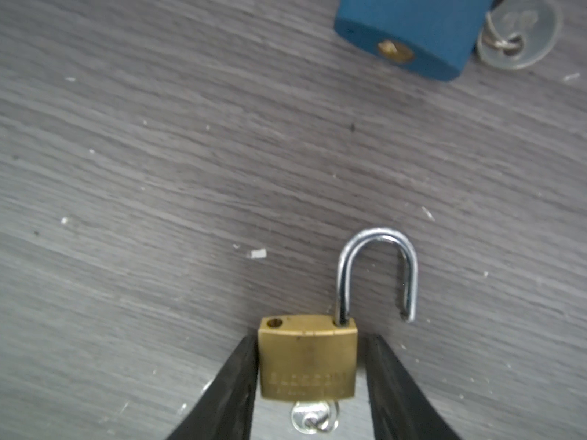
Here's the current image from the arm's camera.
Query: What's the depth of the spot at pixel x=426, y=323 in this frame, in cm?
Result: About 9 centimeters.
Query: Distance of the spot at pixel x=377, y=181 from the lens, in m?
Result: About 0.08 meters.
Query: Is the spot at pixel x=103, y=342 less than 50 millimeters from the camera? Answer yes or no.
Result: No.
